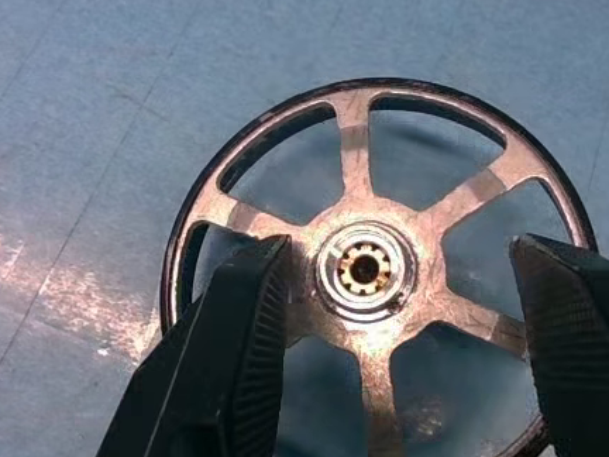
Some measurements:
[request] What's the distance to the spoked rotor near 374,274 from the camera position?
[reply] 10.6 cm
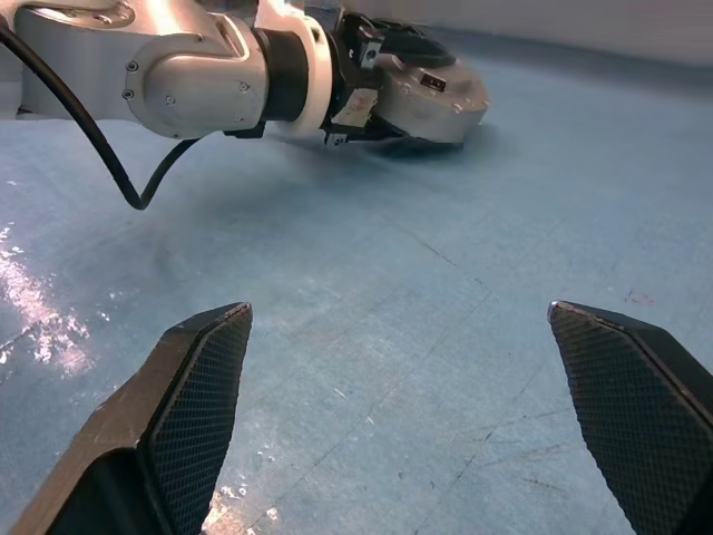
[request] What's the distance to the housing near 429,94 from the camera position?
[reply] 29.6 cm
